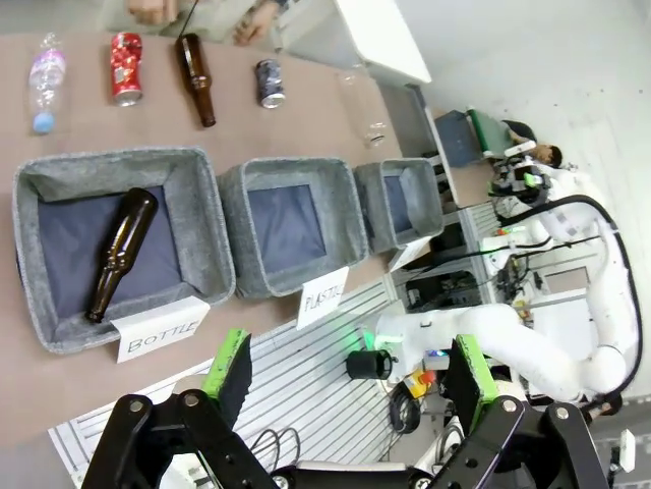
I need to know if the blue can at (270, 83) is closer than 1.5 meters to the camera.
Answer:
yes
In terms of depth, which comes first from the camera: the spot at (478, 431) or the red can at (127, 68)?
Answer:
The closer one is the spot at (478, 431).
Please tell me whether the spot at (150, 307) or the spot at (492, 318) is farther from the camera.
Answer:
The spot at (492, 318), I'd say.
